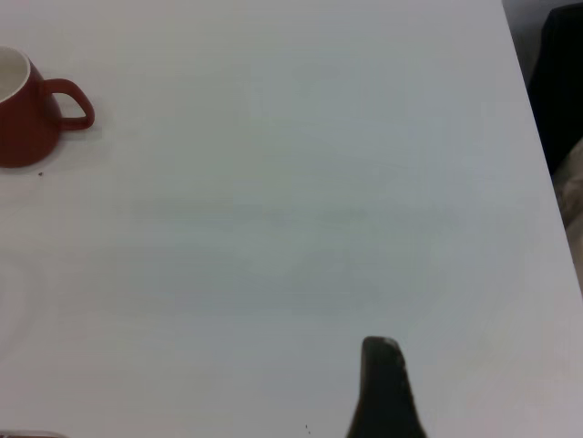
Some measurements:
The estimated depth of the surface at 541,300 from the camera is 49.8 centimeters.
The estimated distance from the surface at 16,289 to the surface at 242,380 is 21.5 centimeters.
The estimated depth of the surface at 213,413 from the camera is 44.3 centimeters.
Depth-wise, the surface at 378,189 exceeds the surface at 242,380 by 9.4 centimeters.
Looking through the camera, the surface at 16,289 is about 48.9 centimeters away.
